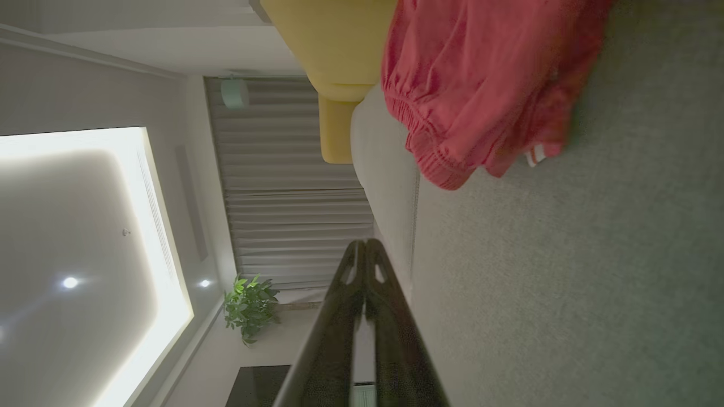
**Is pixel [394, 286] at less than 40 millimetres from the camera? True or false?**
false

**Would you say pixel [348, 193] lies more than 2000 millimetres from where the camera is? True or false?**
true

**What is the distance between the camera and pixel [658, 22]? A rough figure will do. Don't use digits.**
ninety-two millimetres

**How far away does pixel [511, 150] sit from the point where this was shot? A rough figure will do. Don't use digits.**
one hundred forty millimetres

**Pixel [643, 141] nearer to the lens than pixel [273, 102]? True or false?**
true

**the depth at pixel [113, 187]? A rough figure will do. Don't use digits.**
two thousand two hundred thirty-three millimetres

